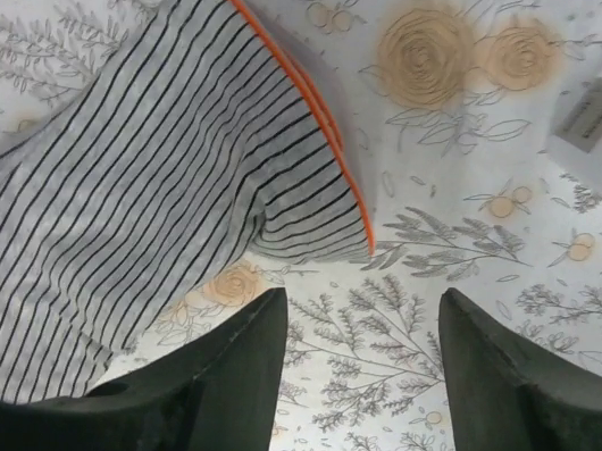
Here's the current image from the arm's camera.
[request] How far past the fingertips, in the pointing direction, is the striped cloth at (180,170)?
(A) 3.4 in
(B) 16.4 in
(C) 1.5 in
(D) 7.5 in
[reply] A
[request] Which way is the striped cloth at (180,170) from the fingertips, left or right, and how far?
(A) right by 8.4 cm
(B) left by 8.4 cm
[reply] B
